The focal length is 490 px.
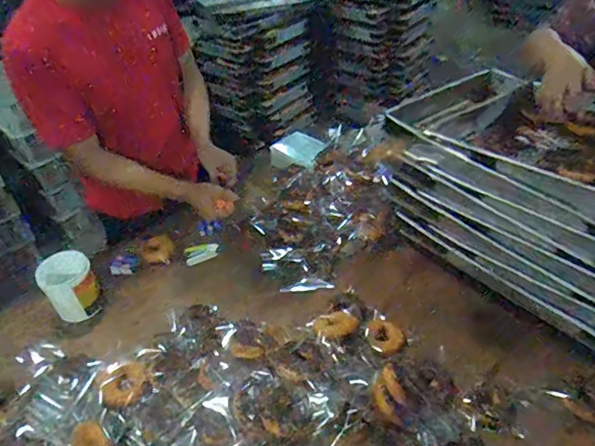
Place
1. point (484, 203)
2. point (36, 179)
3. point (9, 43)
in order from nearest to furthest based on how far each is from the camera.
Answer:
point (484, 203)
point (9, 43)
point (36, 179)

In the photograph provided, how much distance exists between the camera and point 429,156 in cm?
96.8

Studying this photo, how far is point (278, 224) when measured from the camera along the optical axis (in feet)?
3.855

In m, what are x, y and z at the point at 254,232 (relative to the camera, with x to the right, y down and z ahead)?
(-0.104, 0.022, 1.176)

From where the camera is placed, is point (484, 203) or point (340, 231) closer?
point (484, 203)

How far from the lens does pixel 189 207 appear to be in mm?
1178

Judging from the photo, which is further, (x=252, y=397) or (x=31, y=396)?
(x=31, y=396)

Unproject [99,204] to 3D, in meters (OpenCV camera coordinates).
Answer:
(-0.476, -0.045, 1.172)

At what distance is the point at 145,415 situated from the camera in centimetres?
85.4

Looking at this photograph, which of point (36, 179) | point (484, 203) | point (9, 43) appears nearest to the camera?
point (484, 203)

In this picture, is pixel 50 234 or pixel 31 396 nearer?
pixel 31 396

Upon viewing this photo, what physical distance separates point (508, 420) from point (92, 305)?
2.840 feet

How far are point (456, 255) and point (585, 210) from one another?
0.300m

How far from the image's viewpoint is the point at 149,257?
3.794 feet

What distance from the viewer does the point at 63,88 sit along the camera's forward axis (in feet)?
3.536

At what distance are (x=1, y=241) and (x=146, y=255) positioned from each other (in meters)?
0.319

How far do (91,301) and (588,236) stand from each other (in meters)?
0.974

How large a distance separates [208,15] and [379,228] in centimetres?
81.9

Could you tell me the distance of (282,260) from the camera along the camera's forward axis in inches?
45.60

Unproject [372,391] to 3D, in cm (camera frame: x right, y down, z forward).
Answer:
(12.8, 28.7, 83.3)

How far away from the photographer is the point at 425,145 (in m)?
0.961

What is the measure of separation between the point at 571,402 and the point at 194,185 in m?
0.887

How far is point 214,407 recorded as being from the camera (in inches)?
32.07
